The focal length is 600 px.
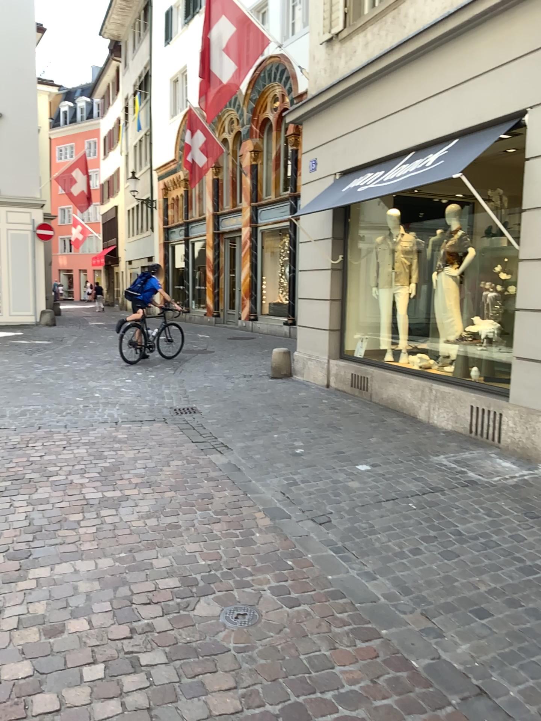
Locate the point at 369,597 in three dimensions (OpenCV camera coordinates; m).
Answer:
(0.47, 1.15, 2.91)

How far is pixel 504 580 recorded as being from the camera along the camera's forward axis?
3078 millimetres

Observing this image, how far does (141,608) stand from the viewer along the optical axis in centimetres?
269

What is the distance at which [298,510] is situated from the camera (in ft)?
13.0

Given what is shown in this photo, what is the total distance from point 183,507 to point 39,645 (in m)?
1.58

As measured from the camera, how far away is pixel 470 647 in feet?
8.30

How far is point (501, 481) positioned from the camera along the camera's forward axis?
4.41 metres

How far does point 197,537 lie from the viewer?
11.4ft

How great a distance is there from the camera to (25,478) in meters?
4.35

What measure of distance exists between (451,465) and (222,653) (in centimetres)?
291

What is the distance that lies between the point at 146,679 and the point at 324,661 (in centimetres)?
69

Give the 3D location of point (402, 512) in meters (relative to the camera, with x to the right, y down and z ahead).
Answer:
(0.85, 1.00, 3.92)

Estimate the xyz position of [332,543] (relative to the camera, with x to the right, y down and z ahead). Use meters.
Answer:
(0.35, 1.07, 3.48)

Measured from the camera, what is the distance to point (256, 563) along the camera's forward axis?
320 centimetres

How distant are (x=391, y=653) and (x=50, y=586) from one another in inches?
62.9

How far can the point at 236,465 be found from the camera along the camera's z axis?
4875 mm
